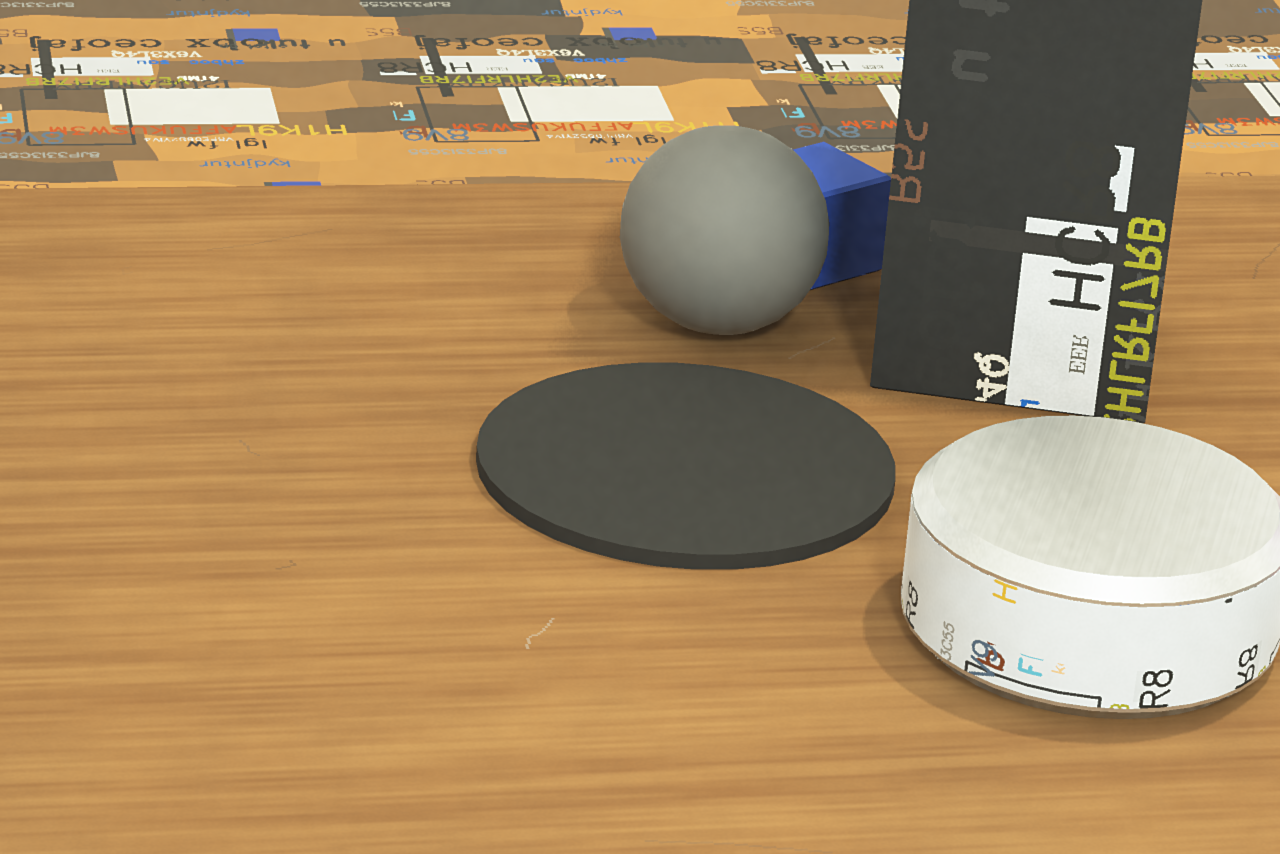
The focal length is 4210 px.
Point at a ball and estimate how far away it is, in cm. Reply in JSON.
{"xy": [724, 229], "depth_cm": 104.2}
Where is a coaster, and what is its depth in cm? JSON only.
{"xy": [685, 466], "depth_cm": 99.9}
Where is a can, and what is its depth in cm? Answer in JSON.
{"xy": [1094, 566], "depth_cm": 90.1}
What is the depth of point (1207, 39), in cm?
327.8
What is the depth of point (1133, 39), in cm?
100.1
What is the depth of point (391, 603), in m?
0.938
